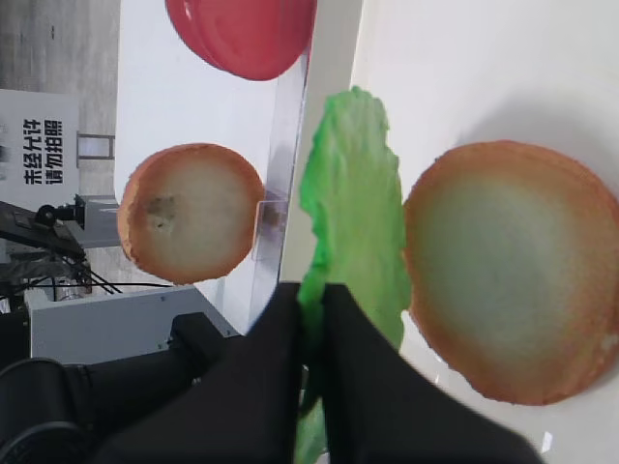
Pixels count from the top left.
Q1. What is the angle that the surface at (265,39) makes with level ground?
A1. ~81°

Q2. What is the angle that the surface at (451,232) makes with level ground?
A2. ~1°

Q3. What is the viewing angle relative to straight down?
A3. ~55°

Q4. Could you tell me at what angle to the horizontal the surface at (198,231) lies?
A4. ~89°

